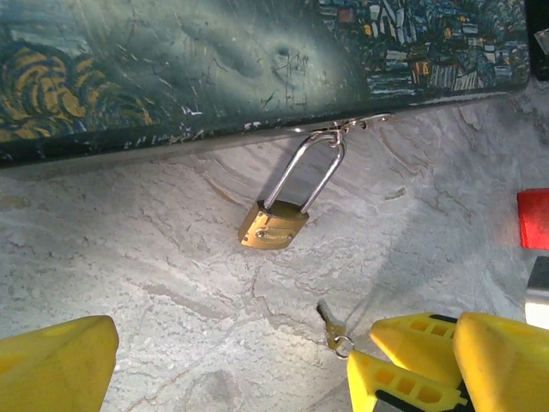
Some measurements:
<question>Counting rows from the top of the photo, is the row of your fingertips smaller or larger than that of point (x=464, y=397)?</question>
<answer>The row number is smaller for the fingertips.</answer>
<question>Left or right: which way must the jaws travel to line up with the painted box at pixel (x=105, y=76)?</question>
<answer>Looks like left.</answer>
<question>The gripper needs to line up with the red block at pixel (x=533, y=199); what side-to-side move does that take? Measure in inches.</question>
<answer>That's 10.2 inches right.</answer>
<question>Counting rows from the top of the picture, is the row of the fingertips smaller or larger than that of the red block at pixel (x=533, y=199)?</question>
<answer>The row number is larger for the fingertips.</answer>
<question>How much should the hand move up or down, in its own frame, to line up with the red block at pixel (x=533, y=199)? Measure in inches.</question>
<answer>Shift 2.8 inches down.</answer>
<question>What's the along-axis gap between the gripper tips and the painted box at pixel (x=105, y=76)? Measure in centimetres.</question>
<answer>Roughly 0.6 centimetres ahead of the tips.</answer>
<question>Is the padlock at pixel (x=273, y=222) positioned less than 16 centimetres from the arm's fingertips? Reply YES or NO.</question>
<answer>YES</answer>
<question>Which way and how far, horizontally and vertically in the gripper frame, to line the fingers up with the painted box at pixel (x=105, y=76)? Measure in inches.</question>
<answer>Go 1.5 inches left and 2.6 inches up.</answer>
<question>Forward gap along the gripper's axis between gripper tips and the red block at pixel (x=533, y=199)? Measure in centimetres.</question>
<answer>About 24.8 centimetres.</answer>
